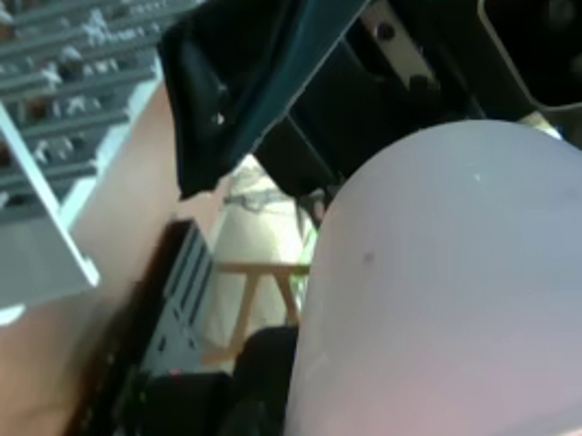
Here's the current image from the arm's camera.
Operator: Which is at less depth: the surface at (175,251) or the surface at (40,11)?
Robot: The surface at (40,11) is closer to the camera.
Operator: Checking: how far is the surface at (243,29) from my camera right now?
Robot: I'd say 7.4 inches.
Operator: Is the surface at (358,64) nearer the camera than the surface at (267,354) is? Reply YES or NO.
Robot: YES
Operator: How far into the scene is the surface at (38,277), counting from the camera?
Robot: It's about 13.3 inches away.
